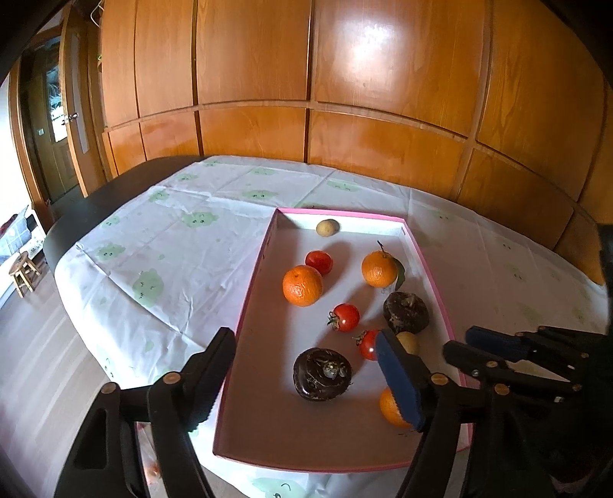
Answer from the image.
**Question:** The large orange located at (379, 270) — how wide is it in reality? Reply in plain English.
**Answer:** The span of the large orange located at (379, 270) from edge to edge is 0.037 meters.

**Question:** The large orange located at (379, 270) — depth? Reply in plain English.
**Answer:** Judging by eye, the large orange located at (379, 270) is 0.238 meters from the camera.

